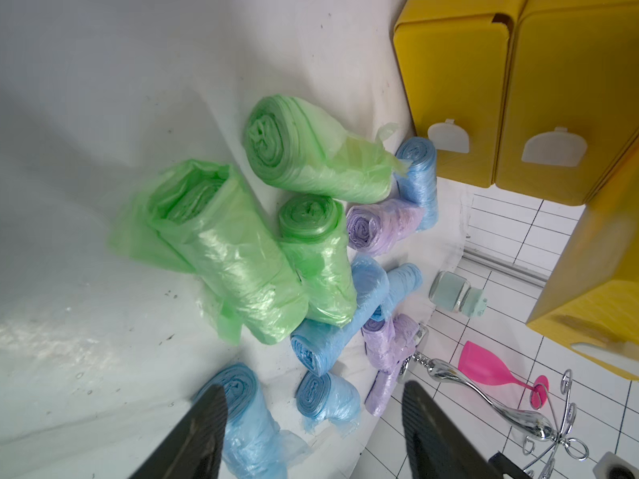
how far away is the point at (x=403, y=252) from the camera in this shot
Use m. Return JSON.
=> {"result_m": 0.393}
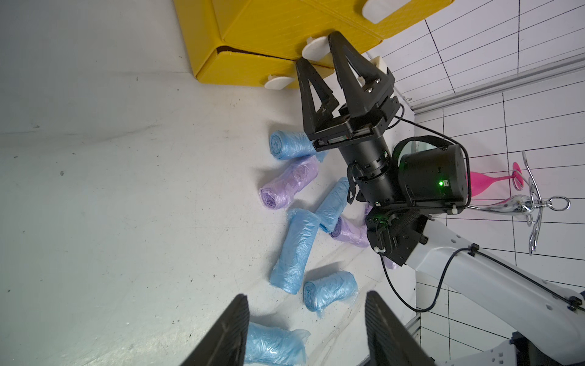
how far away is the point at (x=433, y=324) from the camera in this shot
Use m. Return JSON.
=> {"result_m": 0.685}
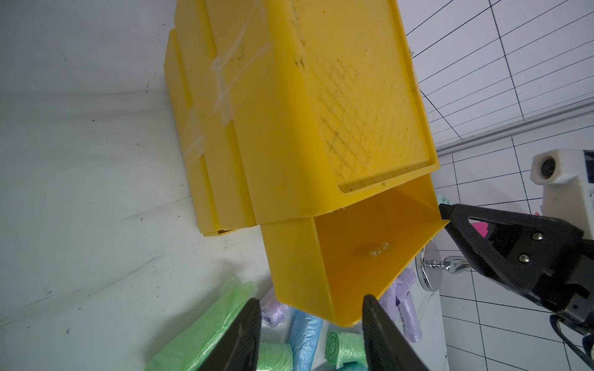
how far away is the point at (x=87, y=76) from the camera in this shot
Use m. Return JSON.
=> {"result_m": 0.220}
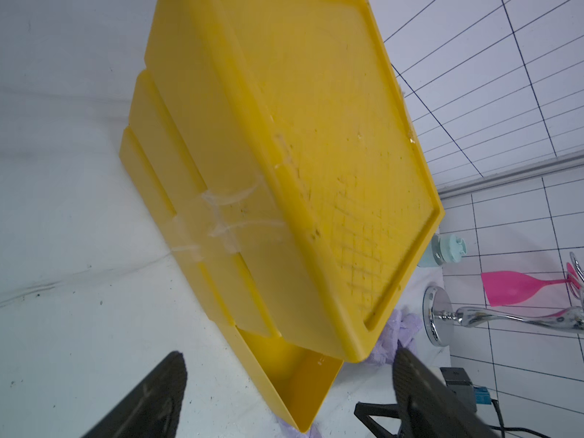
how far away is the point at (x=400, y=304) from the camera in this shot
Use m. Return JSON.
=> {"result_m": 0.588}
